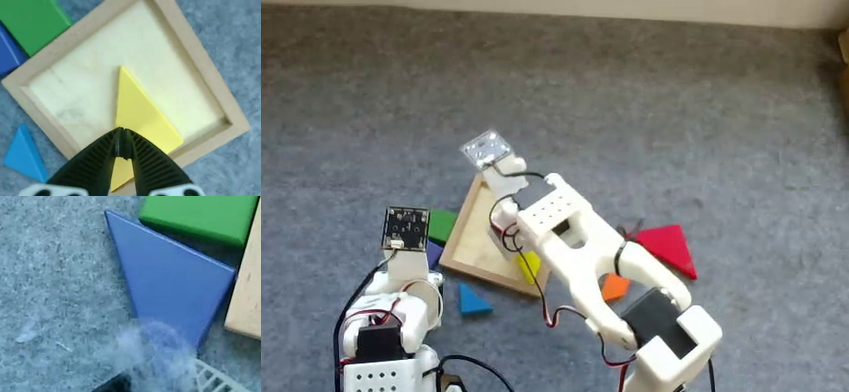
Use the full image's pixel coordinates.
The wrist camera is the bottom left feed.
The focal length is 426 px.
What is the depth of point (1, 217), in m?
0.148
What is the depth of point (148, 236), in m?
0.133
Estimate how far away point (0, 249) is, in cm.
14.7
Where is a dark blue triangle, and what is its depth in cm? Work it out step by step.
Position in the image: (172, 276)
Edge pixels: (136, 314), (172, 240)
Apparent span = sqrt((172 - 136)^2 + (314 - 240)^2) = 82 px
Physical span: about 2.5 cm
Depth = focal length * physical span / apparent span = 426 * 2.5 / 82 = 13.0 cm
